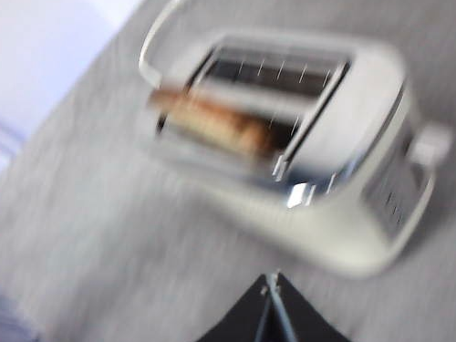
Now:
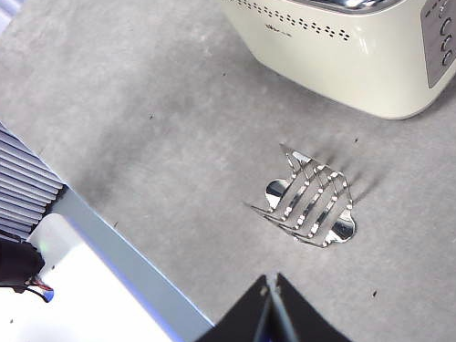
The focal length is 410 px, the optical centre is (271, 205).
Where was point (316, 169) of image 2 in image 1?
hidden
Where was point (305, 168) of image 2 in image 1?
hidden
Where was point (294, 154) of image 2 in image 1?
hidden
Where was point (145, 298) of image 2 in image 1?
out of view
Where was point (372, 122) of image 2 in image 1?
[344, 274]
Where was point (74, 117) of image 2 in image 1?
[53, 266]
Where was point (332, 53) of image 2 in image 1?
[288, 223]
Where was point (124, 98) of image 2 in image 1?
[102, 247]
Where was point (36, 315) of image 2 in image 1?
out of view
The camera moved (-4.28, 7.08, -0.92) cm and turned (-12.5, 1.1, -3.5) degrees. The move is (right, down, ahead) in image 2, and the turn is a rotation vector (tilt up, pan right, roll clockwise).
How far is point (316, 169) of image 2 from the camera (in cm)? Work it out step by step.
In image 1: hidden, so can't triangulate
Depth ≈ 44.9 cm
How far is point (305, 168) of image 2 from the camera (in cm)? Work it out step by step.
In image 1: hidden, so can't triangulate
Depth ≈ 46.1 cm
